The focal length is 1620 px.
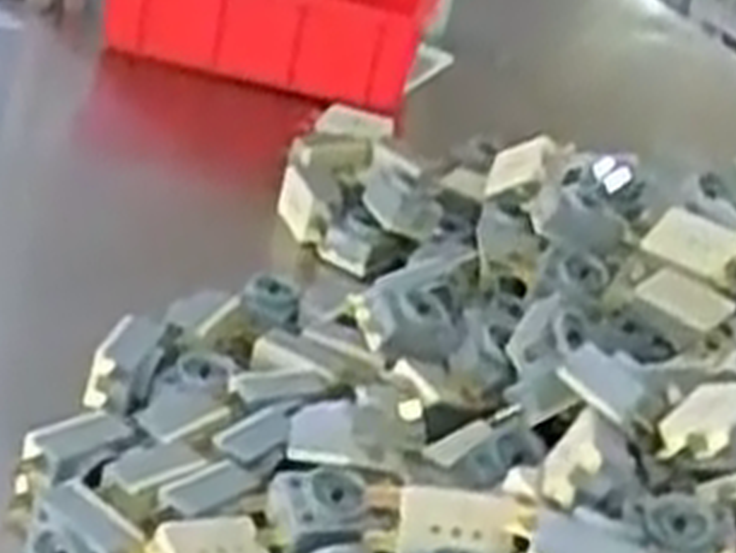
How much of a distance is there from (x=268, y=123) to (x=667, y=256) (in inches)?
13.98

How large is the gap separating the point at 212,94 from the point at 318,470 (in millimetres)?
480

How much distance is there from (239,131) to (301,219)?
211mm

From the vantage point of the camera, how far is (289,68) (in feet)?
3.276

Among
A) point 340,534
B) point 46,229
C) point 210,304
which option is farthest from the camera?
point 46,229

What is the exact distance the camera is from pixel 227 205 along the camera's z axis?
3.413 feet

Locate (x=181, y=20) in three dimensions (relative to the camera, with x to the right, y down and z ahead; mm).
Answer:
(-115, -158, 990)

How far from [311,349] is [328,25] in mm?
366

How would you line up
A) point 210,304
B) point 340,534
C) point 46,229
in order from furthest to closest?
point 46,229, point 210,304, point 340,534

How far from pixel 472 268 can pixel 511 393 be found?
15.0cm

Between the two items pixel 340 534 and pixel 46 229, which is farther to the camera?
pixel 46 229

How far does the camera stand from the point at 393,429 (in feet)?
1.967

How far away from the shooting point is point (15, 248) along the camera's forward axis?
1.027 metres

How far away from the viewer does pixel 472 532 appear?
54.7 cm

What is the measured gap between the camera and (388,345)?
2.231 ft

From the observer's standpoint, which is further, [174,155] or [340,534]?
[174,155]

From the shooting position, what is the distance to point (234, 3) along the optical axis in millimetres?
989

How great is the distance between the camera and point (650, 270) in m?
0.743

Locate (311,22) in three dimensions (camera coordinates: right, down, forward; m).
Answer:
(-0.035, -0.156, 0.991)

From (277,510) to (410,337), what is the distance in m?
0.144

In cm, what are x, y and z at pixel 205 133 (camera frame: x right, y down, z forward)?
(-10.3, -9.1, 102.0)

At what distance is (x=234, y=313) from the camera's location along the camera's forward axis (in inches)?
27.72
